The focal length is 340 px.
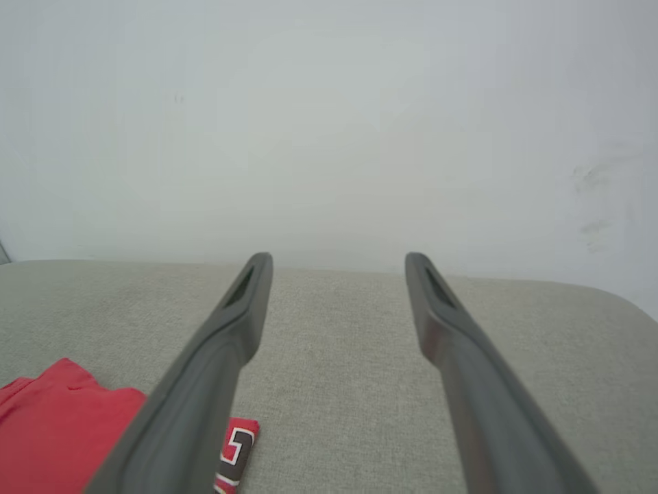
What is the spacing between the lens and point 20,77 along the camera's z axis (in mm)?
673

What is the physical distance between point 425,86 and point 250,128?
0.32m

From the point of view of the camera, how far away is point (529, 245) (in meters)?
0.62

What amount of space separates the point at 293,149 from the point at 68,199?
0.58 metres

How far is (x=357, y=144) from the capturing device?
600mm

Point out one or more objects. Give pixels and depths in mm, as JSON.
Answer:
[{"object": "garment", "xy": [27, 432], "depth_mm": 235}]

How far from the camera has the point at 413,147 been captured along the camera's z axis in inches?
22.98

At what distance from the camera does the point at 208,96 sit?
2.015 ft

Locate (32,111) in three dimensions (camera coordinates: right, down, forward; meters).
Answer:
(-0.636, -0.291, 0.702)

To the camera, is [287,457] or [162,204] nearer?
[287,457]

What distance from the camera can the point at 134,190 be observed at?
736mm

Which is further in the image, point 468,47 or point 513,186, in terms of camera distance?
point 513,186

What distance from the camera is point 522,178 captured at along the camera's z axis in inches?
22.50

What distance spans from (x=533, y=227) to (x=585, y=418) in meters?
0.41

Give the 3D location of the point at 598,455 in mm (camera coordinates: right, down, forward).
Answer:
(208, 161, 247)

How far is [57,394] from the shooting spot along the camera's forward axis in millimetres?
267

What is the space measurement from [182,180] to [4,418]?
532 millimetres

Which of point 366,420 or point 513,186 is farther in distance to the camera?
point 513,186
